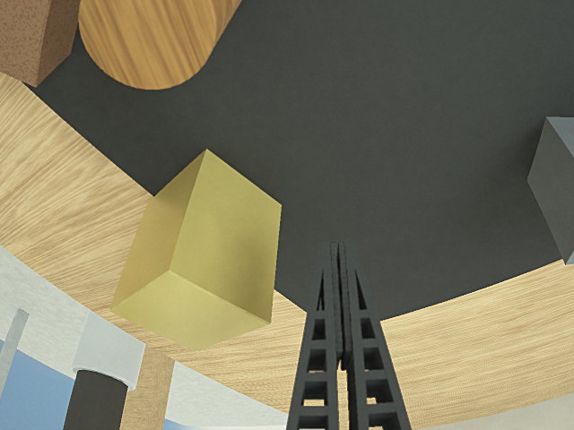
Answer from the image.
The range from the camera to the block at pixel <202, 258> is fourteen centimetres.
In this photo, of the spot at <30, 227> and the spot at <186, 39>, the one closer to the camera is the spot at <186, 39>.
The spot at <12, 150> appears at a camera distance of eighteen centimetres.
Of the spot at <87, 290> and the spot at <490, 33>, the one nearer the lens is the spot at <490, 33>.
